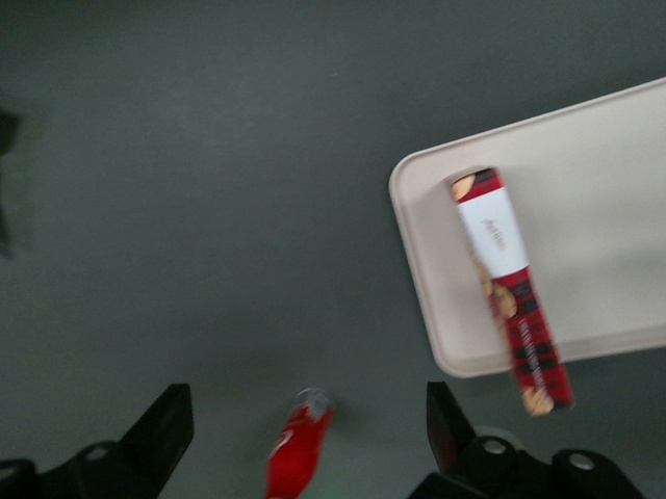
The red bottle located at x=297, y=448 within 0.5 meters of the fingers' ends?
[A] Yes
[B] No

[A] Yes

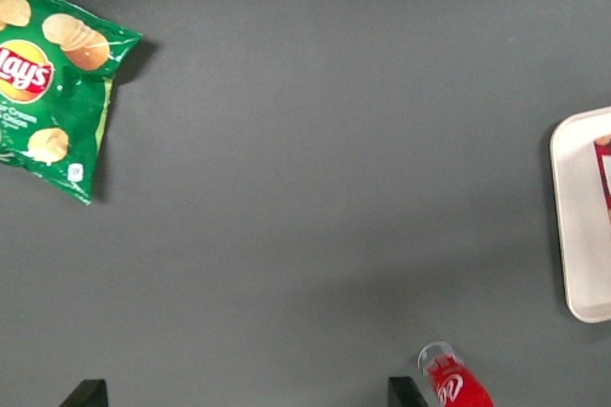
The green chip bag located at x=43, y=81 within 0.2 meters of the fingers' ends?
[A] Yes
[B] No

[B] No

